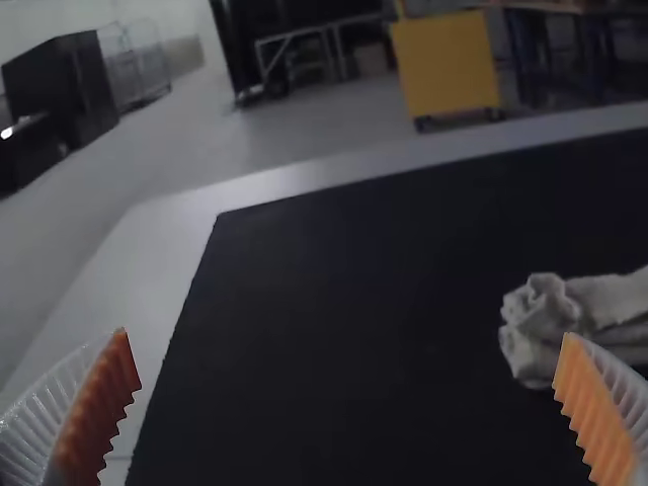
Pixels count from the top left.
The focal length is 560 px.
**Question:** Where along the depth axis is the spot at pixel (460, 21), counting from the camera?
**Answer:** 3.37 metres, roughly.

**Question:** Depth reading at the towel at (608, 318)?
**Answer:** Its depth is about 0.41 metres.

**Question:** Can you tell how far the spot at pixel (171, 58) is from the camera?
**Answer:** It's about 6.96 metres away.

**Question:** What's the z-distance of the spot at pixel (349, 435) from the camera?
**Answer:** I'd say 0.39 metres.

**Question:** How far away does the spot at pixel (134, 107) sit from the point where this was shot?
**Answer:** It's about 6.47 metres away.

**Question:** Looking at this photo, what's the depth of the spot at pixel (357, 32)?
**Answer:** The spot at pixel (357, 32) sits about 6.17 metres away.

